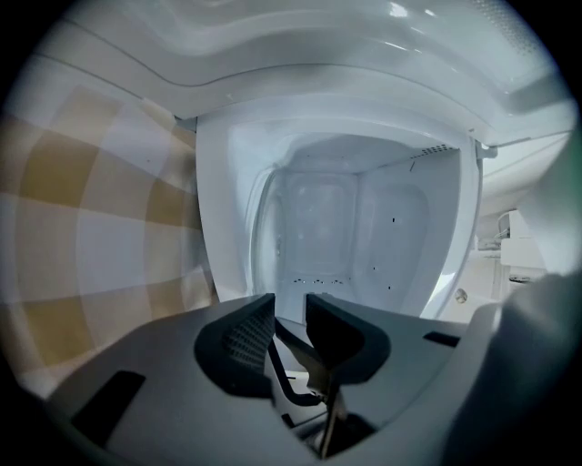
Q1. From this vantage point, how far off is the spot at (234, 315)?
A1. Roughly 6cm.

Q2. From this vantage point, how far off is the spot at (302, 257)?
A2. Roughly 36cm.

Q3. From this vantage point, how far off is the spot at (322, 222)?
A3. Roughly 34cm.

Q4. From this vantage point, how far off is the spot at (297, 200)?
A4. Roughly 33cm.

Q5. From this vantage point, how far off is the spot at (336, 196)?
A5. Roughly 32cm.

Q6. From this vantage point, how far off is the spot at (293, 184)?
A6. Roughly 32cm.

